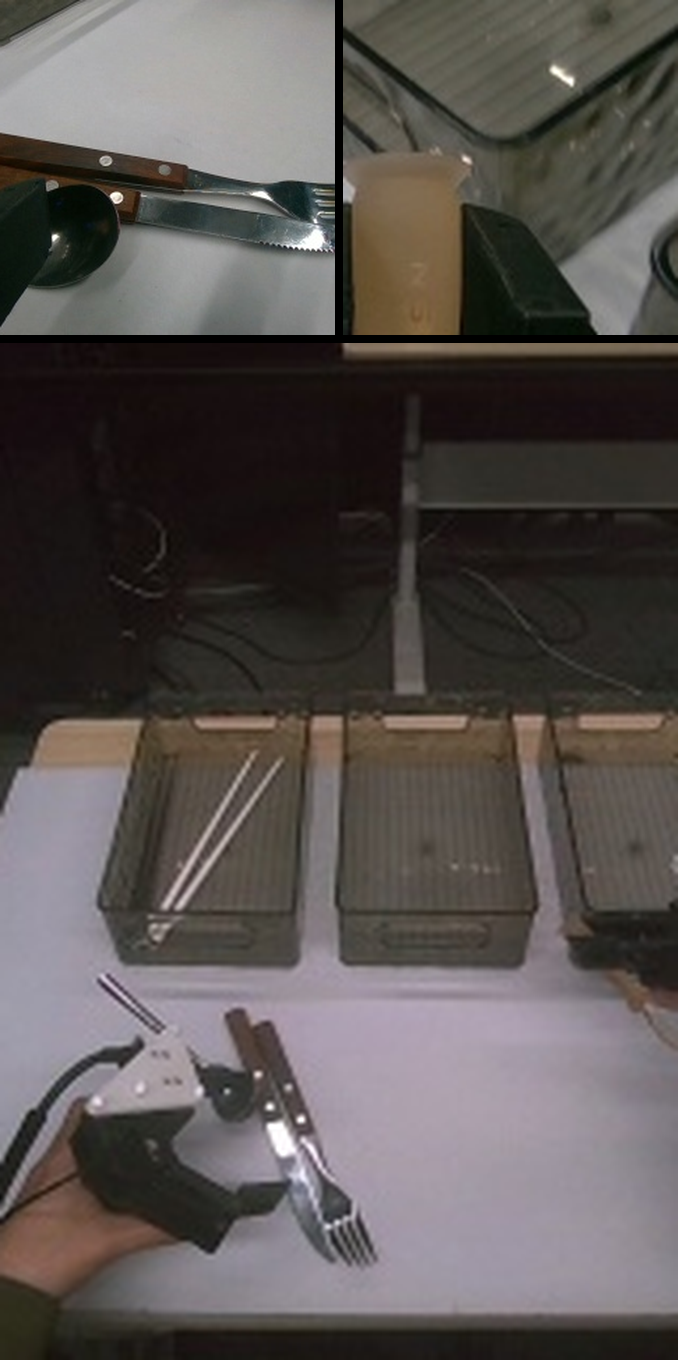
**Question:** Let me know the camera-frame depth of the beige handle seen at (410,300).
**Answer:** 8.7 cm

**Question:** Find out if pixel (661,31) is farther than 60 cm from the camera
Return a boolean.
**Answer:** False

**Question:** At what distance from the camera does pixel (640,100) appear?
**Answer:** 18.5 cm

